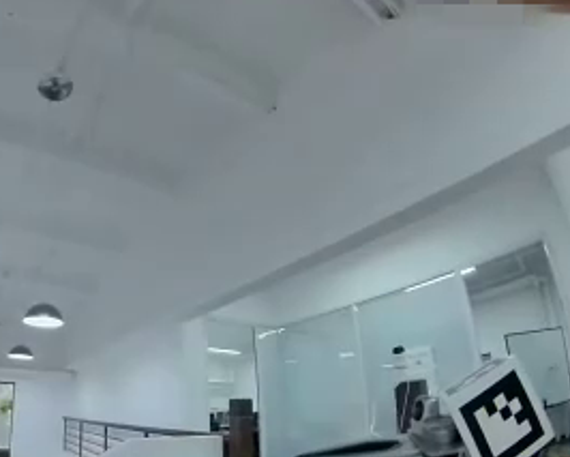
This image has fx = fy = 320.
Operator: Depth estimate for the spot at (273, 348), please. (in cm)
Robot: approximately 452.0 cm
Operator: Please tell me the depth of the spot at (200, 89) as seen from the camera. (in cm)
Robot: approximately 271.8 cm
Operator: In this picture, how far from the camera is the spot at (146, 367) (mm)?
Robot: approximately 3743 mm
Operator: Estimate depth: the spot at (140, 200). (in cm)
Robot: approximately 361.1 cm
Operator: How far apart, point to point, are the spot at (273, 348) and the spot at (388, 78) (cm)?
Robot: approximately 356.7 cm
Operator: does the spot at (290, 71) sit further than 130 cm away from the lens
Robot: yep
